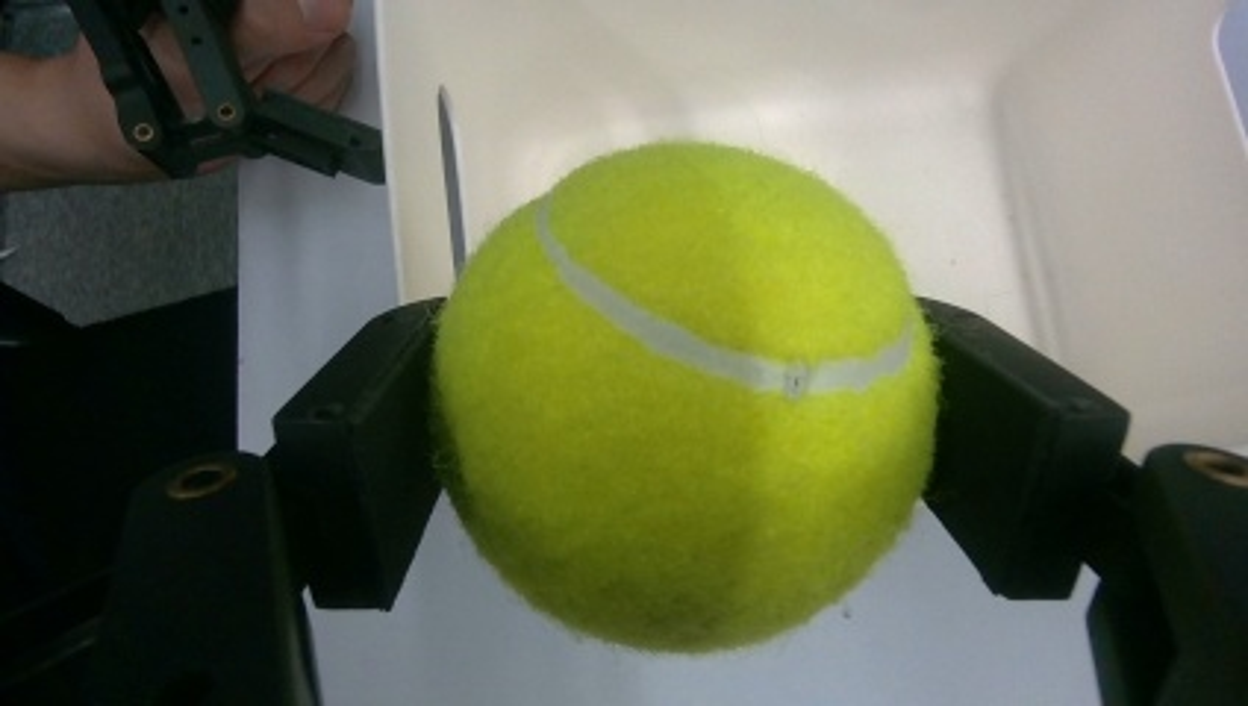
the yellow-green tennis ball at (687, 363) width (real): 6.3 cm
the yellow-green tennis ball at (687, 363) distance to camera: 6.6 cm
